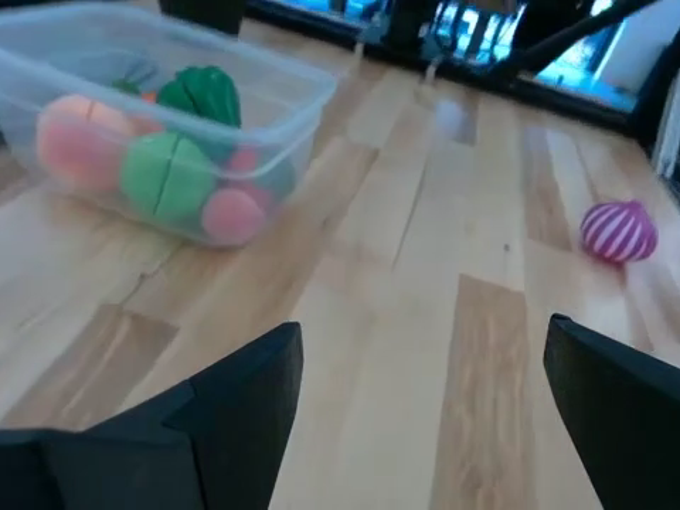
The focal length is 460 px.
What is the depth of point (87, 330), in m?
0.209
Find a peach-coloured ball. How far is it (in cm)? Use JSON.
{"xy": [85, 132], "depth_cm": 22.9}
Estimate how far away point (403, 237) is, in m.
0.329
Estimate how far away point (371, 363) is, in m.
0.234
